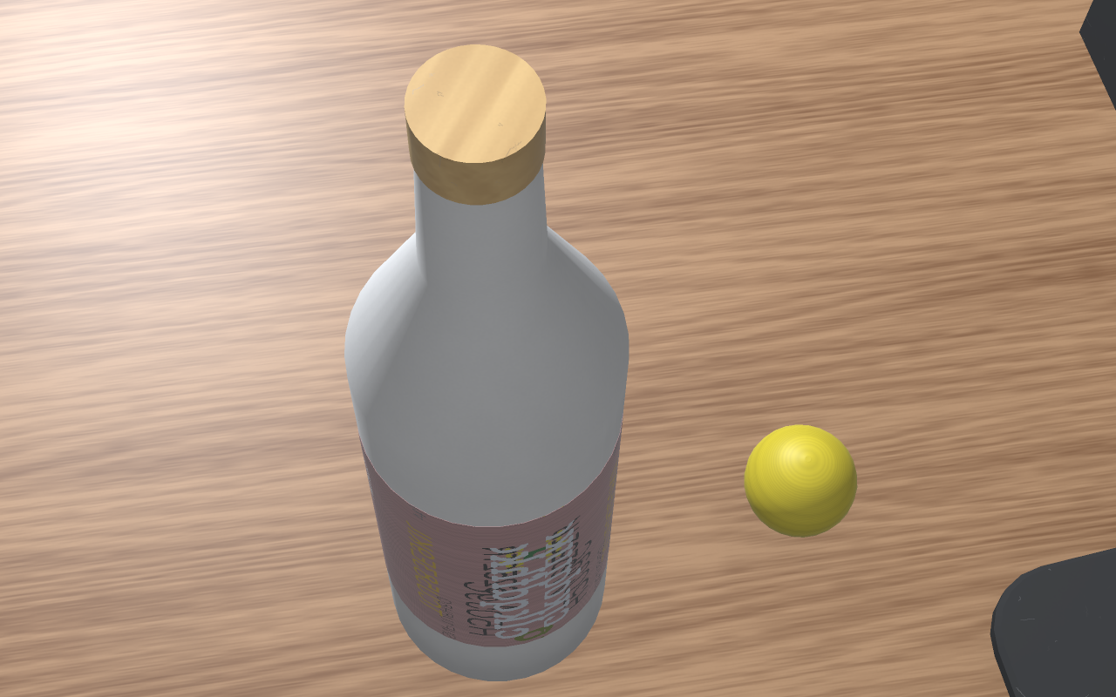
Input: How far does pixel (1020,132) lie from the point of view of this shot? A rough figure will do.
Output: 749mm
Input: Between the bottle at pixel (488,385) and pixel (1089,67), how much farther out is the latter? A rough figure will do.
Output: 305mm
Input: Please compare the ball at pixel (800,481) and pixel (1089,0) and say which is nearer to the camera.
Output: the ball at pixel (800,481)
Input: Going by depth from the camera, is pixel (596,598) the nearer one relative to pixel (1051,79)? True or false?
Output: true
Input: Is distance camera to pixel (821,274) smaller than 1000mm? True or false?
Output: true
Input: In this photo, does pixel (76,365) lie less than 1300mm from the point the shot was taken from? True or false?
Output: true
Input: Estimate the distance that separates the bottle at pixel (488,385) and the ball at pixel (800,481). A rough figure will do.
Output: 210mm
